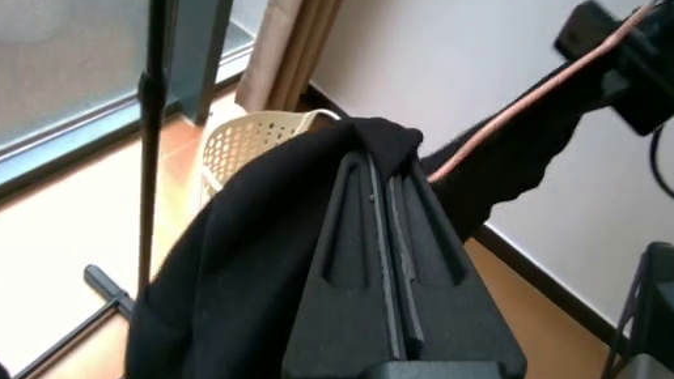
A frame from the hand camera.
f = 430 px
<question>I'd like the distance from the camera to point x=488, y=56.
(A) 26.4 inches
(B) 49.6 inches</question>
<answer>B</answer>
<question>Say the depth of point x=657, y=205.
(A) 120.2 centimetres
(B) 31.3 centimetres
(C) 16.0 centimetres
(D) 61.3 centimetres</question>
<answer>A</answer>
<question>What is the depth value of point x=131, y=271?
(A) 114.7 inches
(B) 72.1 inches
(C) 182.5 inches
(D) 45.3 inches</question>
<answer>D</answer>
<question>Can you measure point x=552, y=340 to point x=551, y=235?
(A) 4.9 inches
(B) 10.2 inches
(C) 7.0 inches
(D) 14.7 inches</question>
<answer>D</answer>
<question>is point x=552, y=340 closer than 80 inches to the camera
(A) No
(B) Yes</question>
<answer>B</answer>
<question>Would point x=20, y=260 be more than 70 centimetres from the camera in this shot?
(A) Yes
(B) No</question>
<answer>A</answer>
